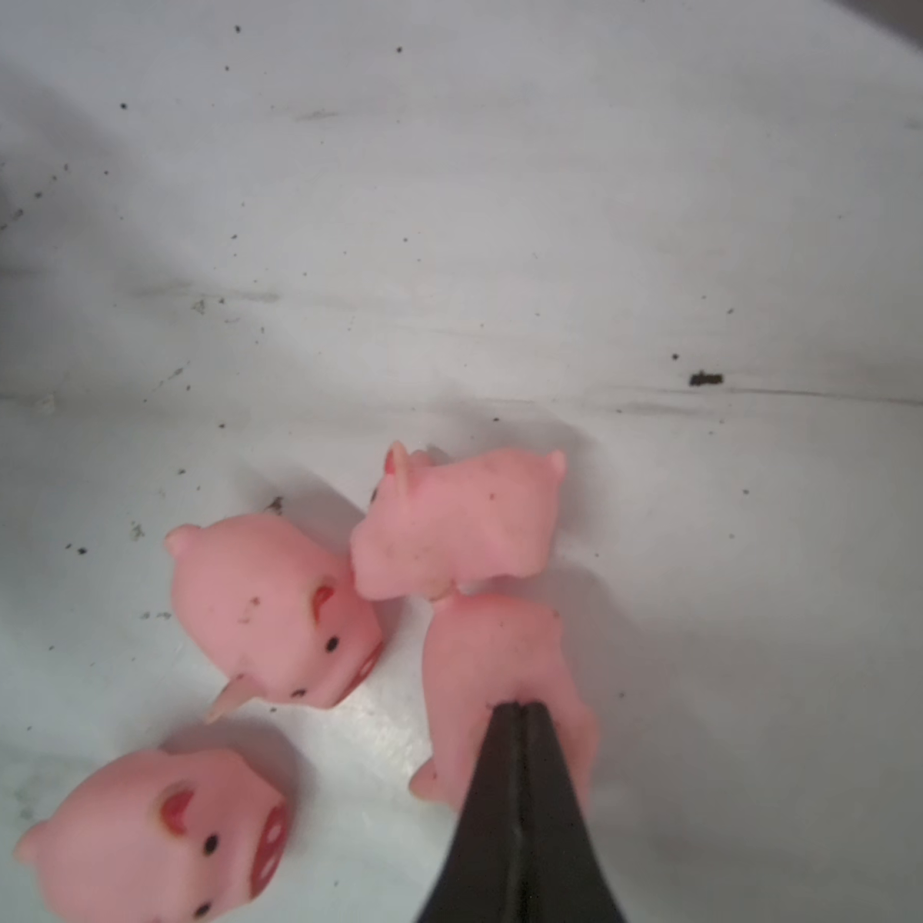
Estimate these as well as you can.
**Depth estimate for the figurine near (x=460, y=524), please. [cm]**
10.2 cm.

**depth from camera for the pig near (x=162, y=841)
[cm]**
10.1 cm.

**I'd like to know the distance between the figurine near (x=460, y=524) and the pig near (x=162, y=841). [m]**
0.083 m.

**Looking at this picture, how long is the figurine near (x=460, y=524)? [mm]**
39 mm.

